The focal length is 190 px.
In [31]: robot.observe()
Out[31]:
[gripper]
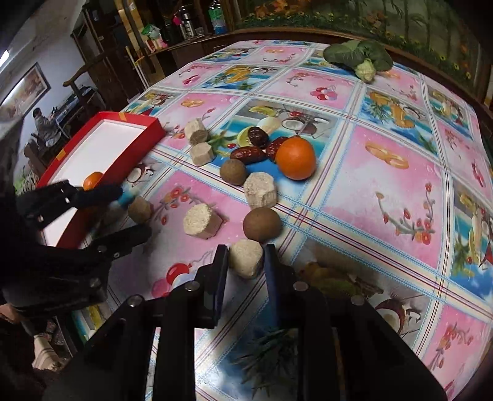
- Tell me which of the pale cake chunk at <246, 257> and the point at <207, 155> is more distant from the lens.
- the point at <207, 155>
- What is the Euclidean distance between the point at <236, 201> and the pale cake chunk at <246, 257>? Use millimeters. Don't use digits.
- fifty-five millimetres
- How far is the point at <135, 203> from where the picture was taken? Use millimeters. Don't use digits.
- one hundred fifty-seven millimetres
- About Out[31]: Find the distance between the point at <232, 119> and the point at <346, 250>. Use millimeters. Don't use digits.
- one hundred ninety-five millimetres
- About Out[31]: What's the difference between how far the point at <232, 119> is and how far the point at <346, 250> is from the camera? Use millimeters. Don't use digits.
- one hundred five millimetres
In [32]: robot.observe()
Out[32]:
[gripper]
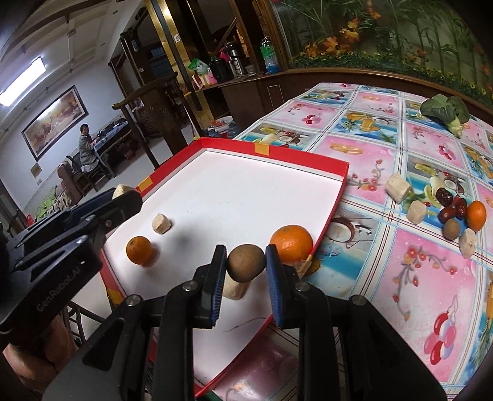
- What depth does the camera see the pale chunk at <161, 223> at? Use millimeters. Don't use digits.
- two hundred two millimetres
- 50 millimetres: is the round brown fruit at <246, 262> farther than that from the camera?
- yep
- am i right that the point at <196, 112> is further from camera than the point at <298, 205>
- yep
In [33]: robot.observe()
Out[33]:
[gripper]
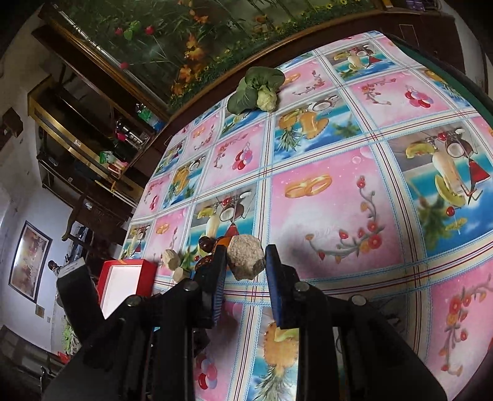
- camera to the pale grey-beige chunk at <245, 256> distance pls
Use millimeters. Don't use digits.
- one hundred fifteen millimetres
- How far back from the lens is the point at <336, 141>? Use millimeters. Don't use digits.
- one hundred ninety-six millimetres
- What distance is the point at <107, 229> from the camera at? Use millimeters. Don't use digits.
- one thousand forty-nine millimetres
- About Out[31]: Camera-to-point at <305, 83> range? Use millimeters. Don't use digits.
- two hundred fifty millimetres
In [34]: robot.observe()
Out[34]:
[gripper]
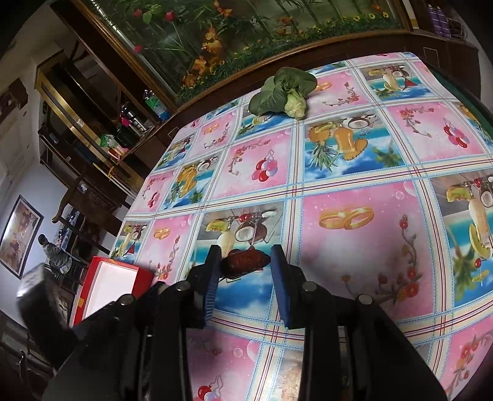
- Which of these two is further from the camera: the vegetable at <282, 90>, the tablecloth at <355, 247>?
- the vegetable
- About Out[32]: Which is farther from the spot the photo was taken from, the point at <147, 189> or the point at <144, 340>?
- the point at <147, 189>
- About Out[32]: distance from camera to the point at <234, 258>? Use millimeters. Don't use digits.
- one hundred fifteen millimetres
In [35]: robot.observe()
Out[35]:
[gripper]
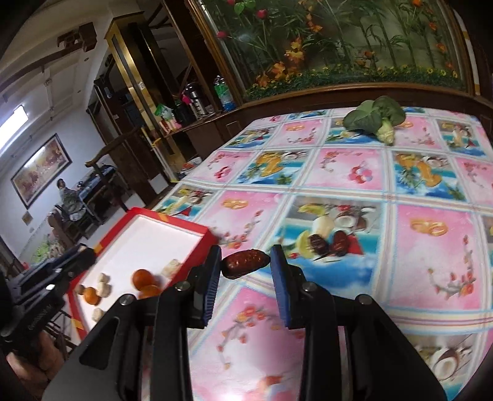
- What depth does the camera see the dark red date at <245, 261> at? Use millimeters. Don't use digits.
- one hundred six millimetres
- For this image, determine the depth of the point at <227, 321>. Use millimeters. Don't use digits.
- one hundred sixty millimetres
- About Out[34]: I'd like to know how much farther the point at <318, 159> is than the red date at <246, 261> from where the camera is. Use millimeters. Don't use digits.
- one hundred thirteen millimetres
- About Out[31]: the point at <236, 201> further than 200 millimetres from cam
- nope
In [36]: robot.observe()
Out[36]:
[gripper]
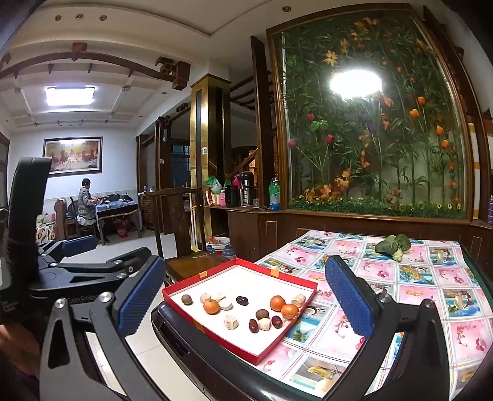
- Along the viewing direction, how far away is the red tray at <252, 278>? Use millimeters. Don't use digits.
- four hundred eighty-six millimetres
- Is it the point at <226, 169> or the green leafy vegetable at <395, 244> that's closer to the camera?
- the green leafy vegetable at <395, 244>
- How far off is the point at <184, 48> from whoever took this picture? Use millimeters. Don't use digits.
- one thousand seven hundred seventy-four millimetres
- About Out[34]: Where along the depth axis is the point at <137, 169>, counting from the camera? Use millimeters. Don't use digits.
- one thousand nine hundred forty-eight millimetres
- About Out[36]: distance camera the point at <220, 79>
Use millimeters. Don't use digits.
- two thousand three hundred eleven millimetres
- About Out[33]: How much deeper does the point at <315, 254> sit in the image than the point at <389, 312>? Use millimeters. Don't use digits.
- sixty-four millimetres
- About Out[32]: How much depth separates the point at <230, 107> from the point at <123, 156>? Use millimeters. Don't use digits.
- one thousand seven hundred four millimetres
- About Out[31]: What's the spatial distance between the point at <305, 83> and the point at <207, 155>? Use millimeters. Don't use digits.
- two hundred thirteen millimetres
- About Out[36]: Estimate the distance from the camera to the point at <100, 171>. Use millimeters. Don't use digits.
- three thousand eight hundred eighty-five millimetres
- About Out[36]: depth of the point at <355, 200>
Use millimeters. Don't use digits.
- one thousand three hundred ninety-six millimetres
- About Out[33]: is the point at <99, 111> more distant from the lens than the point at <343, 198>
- yep
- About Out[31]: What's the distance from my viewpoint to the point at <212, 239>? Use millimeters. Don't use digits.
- one hundred forty-one millimetres
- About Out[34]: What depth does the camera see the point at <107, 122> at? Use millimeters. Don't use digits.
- one thousand six hundred four millimetres
